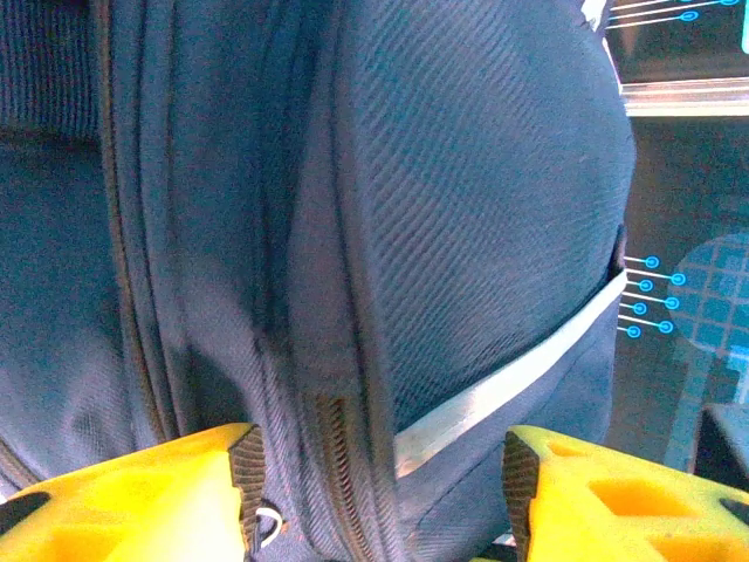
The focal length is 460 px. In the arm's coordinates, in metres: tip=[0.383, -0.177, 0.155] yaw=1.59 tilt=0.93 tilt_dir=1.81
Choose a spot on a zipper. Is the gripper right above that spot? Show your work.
Zipper: pixel (331, 409)
Spot straight below the gripper: (380, 447)
Gap right in the image ≈ -0.009 m
Gap up in the image ≈ 0.011 m
Image right, in the arm's axes = (cos(yaw), sin(yaw)) = (cos(1.59), sin(1.59)) = (-0.019, 1.000)
Image up, in the arm's axes = (-sin(yaw), cos(yaw)) = (-1.000, -0.019)
Move = gap right * image right + gap up * image up = -0.009 * (-0.019, 1.000) + 0.011 * (-1.000, -0.019) = (-0.011, -0.009) m
Target = tip + move = (0.383, -0.177) + (-0.011, -0.009) = (0.372, -0.186) m
Length of the move = sqrt((-0.011)^2 + (-0.009)^2) = 0.014 m
Lined up (within 0.02 m)? 0.014 < 0.02, so yes
